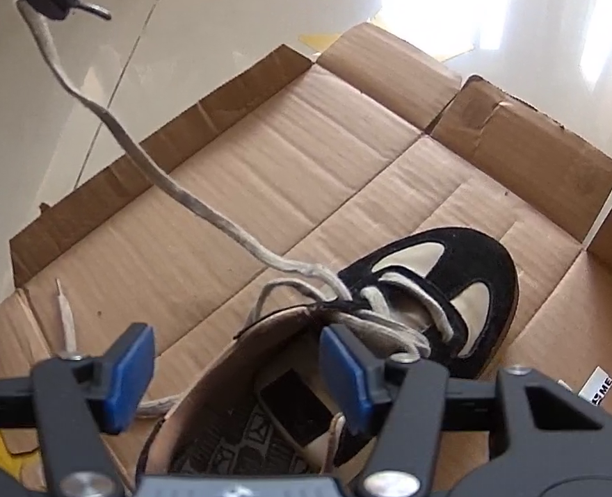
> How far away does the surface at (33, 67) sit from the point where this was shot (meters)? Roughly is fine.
about 0.53 m
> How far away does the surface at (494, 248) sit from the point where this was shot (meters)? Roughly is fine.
about 0.29 m
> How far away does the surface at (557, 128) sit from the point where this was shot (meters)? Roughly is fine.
about 0.34 m
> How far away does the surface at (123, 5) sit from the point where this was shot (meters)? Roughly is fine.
about 0.57 m
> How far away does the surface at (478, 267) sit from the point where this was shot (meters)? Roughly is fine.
about 0.28 m
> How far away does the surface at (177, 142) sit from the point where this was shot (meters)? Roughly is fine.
about 0.40 m
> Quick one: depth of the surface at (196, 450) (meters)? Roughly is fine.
about 0.26 m
